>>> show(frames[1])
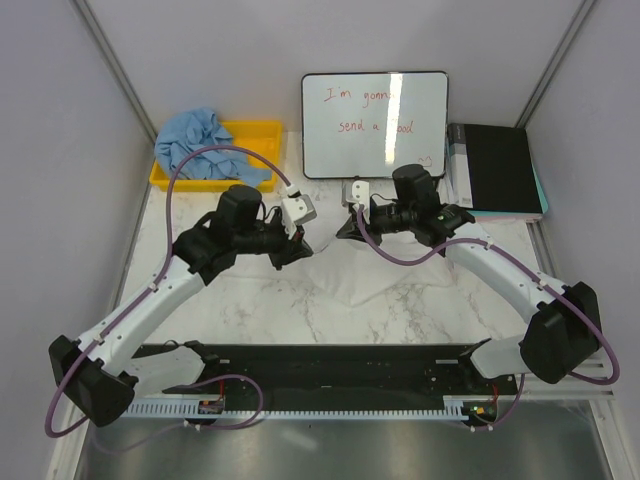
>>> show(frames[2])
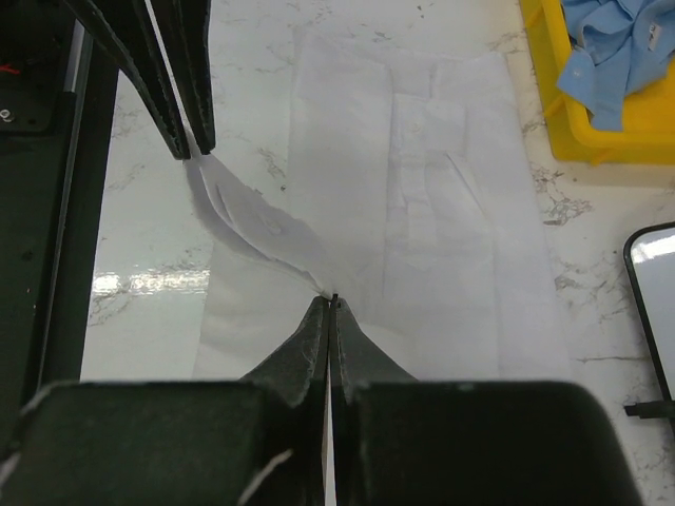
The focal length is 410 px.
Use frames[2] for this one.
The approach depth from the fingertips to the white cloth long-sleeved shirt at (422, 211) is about 0.203 meters.
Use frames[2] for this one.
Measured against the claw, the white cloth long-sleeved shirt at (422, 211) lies right.
